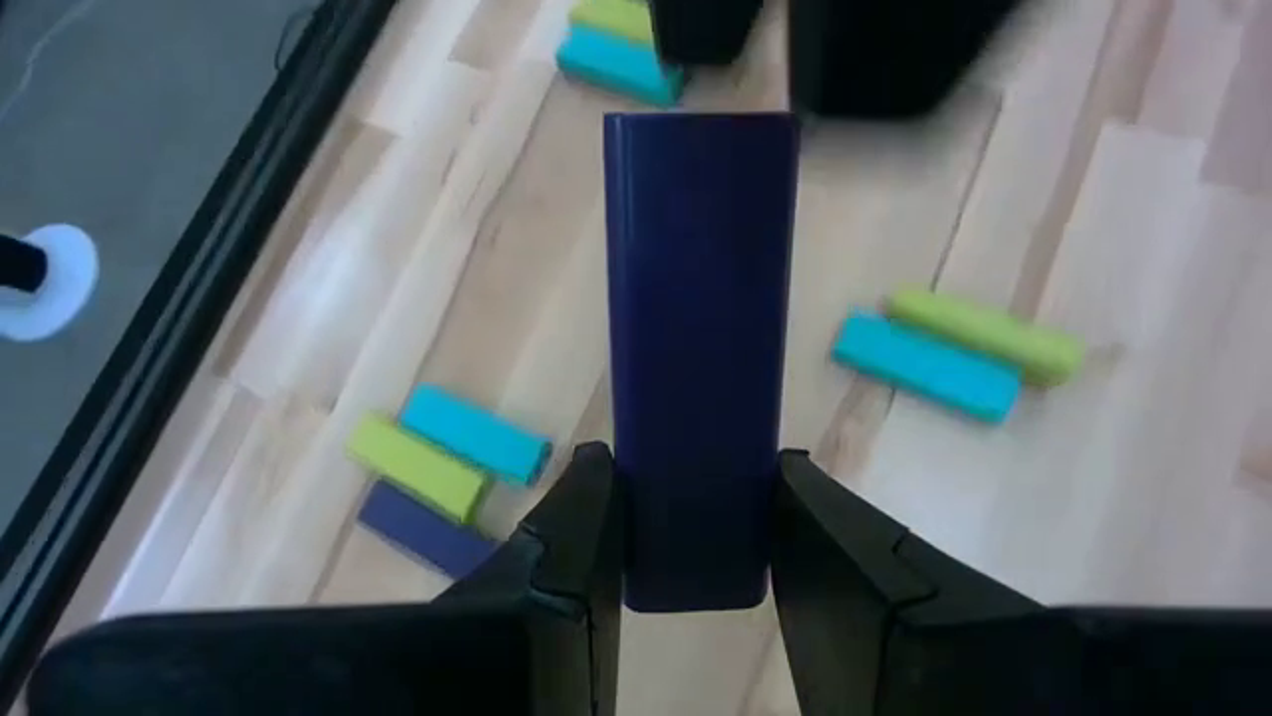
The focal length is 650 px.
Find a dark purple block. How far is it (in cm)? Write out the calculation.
Location: (694, 341)
Endpoints: (611, 362), (782, 362)
Apparent span = 782 - 611 = 171 px
Physical span ≈ 2.3 cm
Depth = focal length × physical span / apparent span = 650 × 2.3 / 171 = 8.7 cm
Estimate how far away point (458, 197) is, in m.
0.365
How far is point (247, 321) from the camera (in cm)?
37.4
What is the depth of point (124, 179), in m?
1.600
